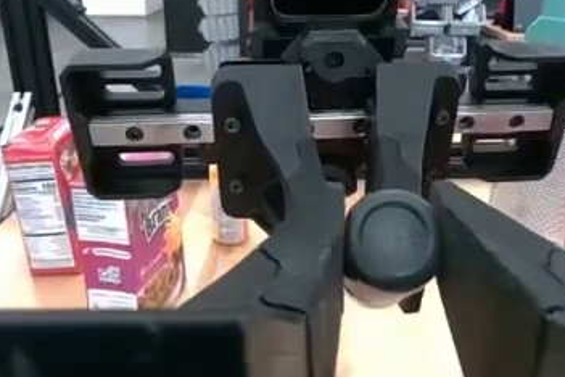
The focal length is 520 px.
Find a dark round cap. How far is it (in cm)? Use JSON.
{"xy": [390, 223], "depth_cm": 9.5}
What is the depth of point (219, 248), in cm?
48.8
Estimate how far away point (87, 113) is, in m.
0.18
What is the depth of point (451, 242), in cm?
8.9
